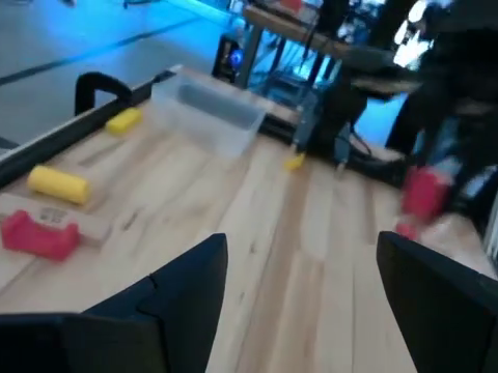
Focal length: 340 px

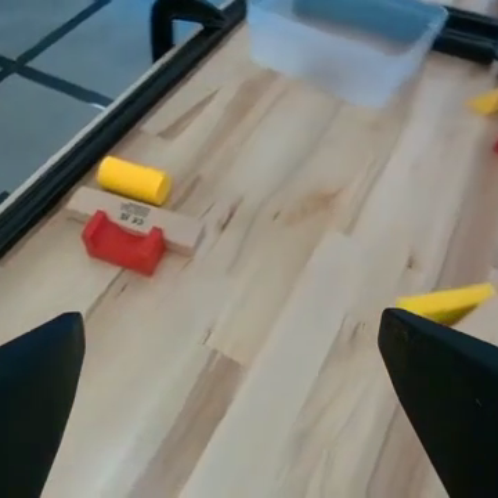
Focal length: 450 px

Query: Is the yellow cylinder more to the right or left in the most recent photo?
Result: Left
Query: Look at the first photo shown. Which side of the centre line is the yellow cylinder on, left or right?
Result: Left
